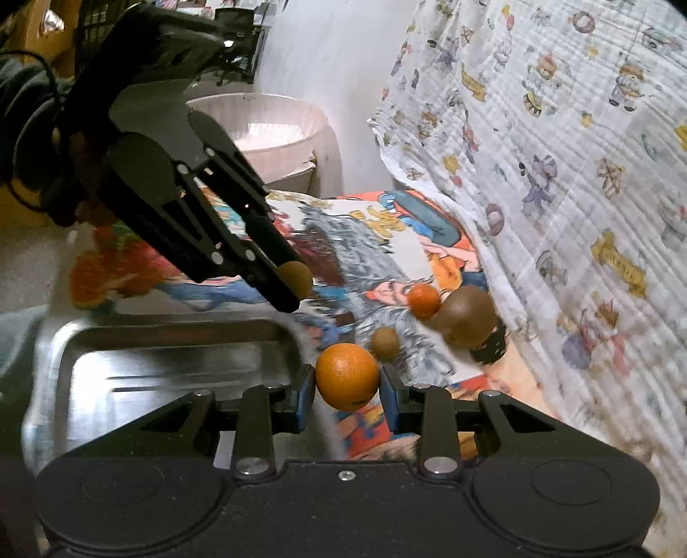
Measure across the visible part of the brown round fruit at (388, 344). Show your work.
Actual size ≈ 2.5 cm
Edges: (370, 344), (400, 344)
Apparent size = 400 − 370 = 30 px
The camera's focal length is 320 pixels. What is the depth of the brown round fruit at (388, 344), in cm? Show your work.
Distance = focal length × actual size ÷ apparent size = 320 × 2.5 ÷ 30 = 26.7 cm
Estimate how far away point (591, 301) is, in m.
0.24
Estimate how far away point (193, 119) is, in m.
0.17
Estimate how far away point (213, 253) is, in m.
0.14
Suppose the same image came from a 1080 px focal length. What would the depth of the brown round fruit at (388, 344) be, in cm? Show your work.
Distance = focal length × actual size ÷ apparent size = 1080 × 2.5 ÷ 30 = 90.0 cm
